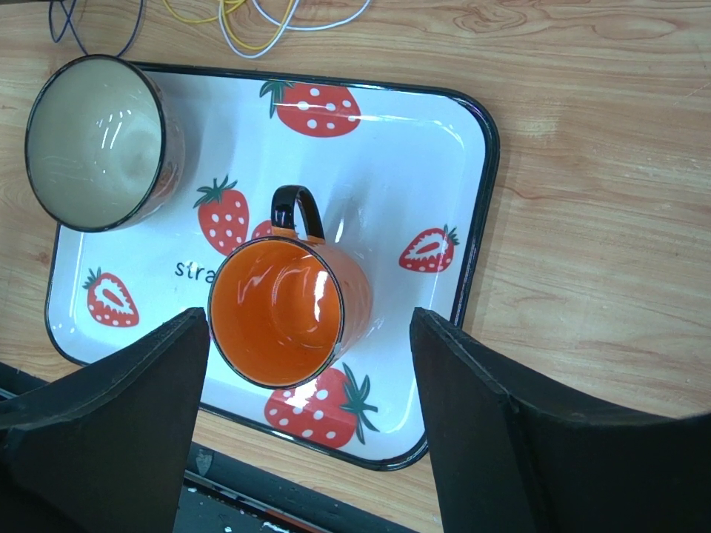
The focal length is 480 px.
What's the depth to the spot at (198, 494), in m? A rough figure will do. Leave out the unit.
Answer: 0.39
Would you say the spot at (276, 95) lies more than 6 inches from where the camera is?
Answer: yes
